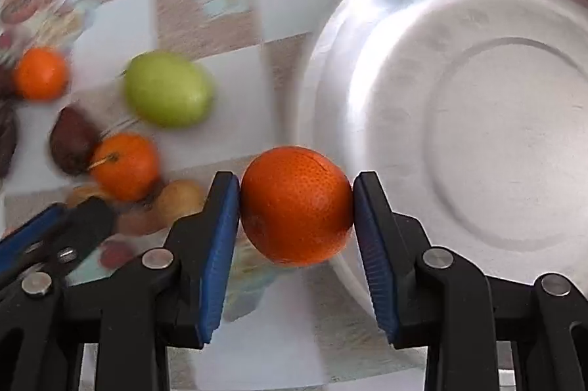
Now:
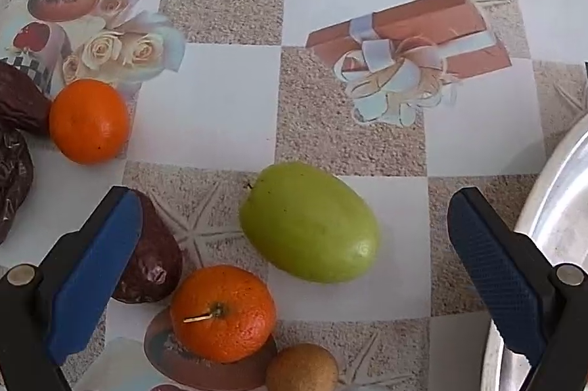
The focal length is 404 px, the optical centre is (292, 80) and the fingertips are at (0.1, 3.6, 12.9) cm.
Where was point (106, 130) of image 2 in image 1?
[48, 73]
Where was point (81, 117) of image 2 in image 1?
[32, 70]
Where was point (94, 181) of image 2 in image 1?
[55, 113]
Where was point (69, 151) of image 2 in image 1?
[31, 94]
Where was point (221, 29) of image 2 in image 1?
out of view
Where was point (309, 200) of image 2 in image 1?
[147, 67]
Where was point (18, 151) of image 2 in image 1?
[3, 110]
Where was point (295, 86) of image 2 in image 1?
[165, 9]
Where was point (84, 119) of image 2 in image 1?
[34, 71]
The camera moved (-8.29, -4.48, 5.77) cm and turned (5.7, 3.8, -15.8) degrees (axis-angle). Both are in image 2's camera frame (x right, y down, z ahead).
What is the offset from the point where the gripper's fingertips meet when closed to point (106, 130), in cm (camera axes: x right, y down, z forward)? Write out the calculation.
In image 1: (48, 73)
Lens distortion: too large to triangulate
Depth by eye ≈ 14.3 cm
Right of the camera ≈ -7.2 cm
Down from the camera ≈ 1.9 cm
From the fingertips = (right, down, depth) - fingertips = (-7.2, 1.9, 14.3) - (0.1, 3.6, 12.9) = (-7.3, -1.7, 1.4) cm
Between the fingers? no
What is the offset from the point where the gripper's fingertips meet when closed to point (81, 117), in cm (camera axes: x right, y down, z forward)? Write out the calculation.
In image 1: (32, 70)
Lens distortion: too large to triangulate
Depth by eye ≈ 13.9 cm
Right of the camera ≈ -8.1 cm
Down from the camera ≈ 1.4 cm
From the fingertips = (right, down, depth) - fingertips = (-8.1, 1.4, 13.9) - (0.1, 3.6, 12.9) = (-8.2, -2.2, 1.0) cm
Between the fingers? no
